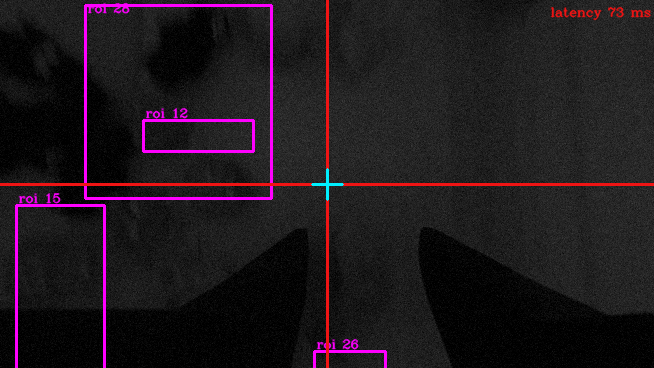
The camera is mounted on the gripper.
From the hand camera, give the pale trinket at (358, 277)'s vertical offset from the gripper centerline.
Around 1.7 centimeters down, I think.
